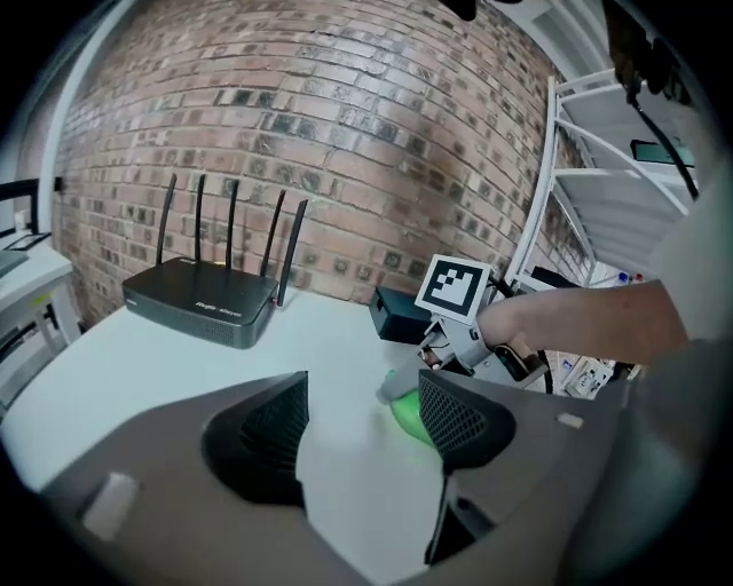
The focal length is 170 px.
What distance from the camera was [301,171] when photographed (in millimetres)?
336

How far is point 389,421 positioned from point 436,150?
0.576 m

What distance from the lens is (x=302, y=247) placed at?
1.325 ft

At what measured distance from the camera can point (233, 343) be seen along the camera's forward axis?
19.7 cm

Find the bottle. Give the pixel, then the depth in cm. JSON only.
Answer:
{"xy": [409, 413], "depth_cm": 18.0}

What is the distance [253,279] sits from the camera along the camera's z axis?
1.009 ft

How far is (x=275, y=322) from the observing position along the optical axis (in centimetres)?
28.7

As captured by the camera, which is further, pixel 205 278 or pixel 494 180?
pixel 494 180

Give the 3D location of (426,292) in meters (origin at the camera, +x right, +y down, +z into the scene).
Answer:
(0.064, 0.003, 0.180)

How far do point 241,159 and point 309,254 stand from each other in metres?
0.292

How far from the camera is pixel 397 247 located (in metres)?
0.443

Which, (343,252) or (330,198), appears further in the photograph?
(343,252)

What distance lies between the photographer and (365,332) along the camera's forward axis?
365 mm

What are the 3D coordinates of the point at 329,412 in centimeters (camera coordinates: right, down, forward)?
(-4.4, 14.4, 17.5)

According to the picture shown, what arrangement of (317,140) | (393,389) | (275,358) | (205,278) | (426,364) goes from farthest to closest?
(317,140) > (205,278) > (275,358) > (393,389) > (426,364)

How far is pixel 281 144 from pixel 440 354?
501 mm

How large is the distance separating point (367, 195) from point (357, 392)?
0.401 meters

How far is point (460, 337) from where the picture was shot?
149 mm
